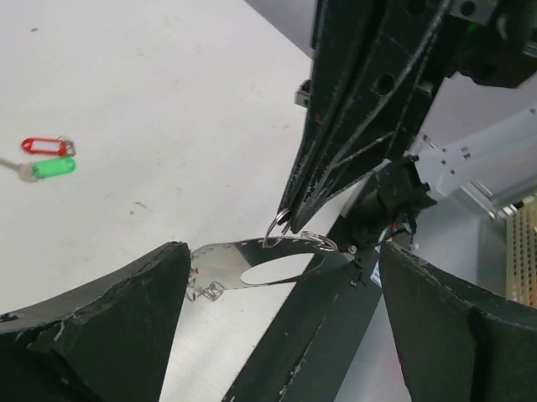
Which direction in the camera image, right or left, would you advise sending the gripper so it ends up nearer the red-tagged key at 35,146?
Left.
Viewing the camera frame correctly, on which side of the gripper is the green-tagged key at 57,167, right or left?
Left.
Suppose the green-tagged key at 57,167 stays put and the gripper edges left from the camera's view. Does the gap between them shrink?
Yes.
